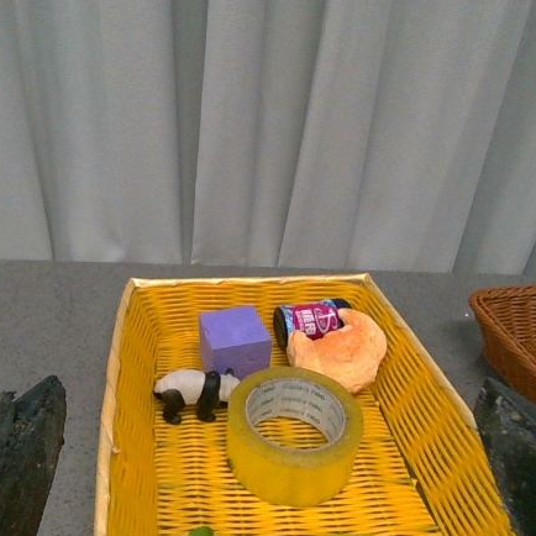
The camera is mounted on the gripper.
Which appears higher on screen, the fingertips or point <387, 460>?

The fingertips are higher in the photo.

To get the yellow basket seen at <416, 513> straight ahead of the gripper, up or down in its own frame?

You'd move down.

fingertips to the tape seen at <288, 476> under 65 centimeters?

yes

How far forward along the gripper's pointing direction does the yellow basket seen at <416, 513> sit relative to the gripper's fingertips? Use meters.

0.169 meters from the fingertips.

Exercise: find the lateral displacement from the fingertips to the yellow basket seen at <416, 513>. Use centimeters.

14.3 centimeters to the right, approximately.

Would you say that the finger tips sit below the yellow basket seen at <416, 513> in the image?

No.

